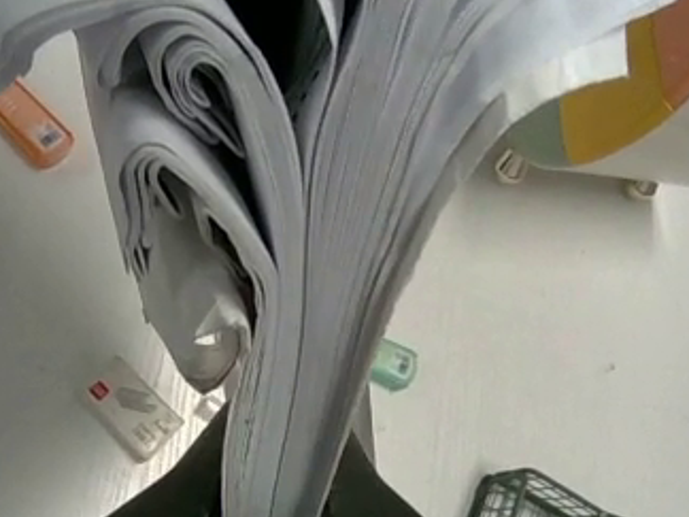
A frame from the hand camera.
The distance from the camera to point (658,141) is 491 mm.
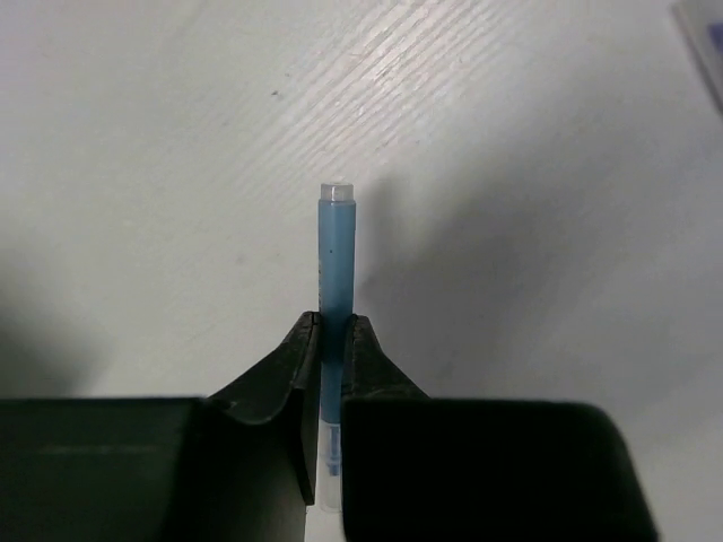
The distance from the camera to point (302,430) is 76 mm.
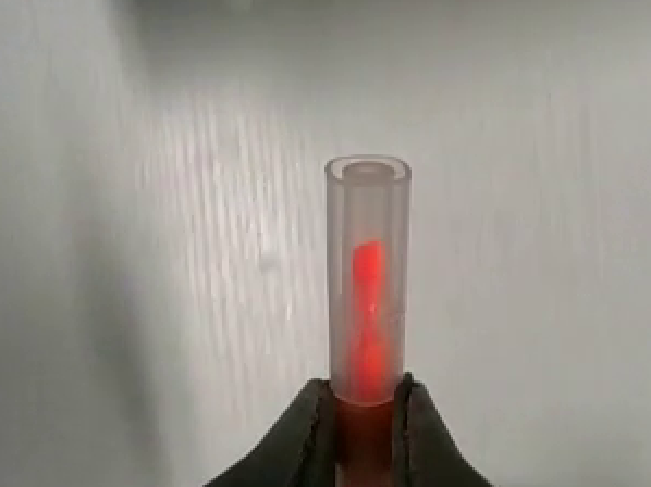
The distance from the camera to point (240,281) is 315 mm.
